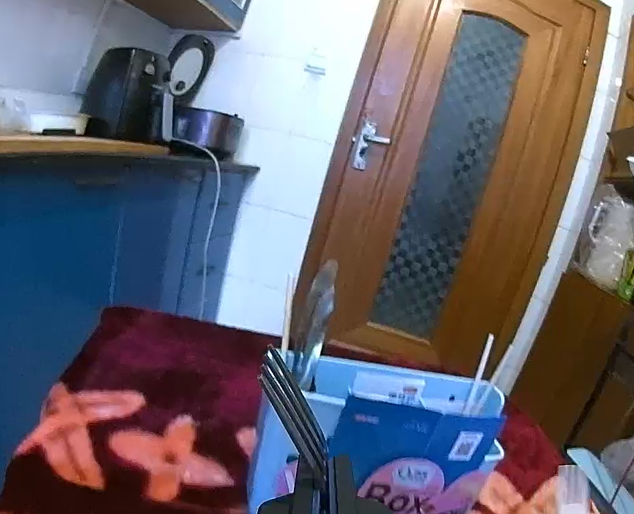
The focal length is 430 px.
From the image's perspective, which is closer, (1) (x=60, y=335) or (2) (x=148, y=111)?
(1) (x=60, y=335)

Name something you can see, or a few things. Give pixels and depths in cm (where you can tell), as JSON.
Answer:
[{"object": "metal fork", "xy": [293, 404], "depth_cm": 10.9}, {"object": "blue utensil caddy", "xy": [285, 468]}]

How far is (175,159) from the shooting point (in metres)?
0.973

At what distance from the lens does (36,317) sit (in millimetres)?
650

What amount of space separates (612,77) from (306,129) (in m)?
1.219

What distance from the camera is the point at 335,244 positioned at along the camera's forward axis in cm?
156.1

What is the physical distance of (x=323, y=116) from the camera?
1.522 meters

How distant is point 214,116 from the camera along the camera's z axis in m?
1.343

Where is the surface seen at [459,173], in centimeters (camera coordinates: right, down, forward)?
(50.0, -31.8, 146.0)

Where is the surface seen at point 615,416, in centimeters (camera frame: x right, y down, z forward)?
(61.7, 29.1, 67.1)

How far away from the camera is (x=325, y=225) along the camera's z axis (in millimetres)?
1557

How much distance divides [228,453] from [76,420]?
13.3 cm

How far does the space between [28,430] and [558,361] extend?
141.4 centimetres

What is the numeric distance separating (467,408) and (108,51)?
4.065 feet

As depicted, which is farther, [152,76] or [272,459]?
[152,76]

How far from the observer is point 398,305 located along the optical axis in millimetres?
1573

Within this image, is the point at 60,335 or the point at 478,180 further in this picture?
the point at 478,180

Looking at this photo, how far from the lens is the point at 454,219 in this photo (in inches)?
58.66
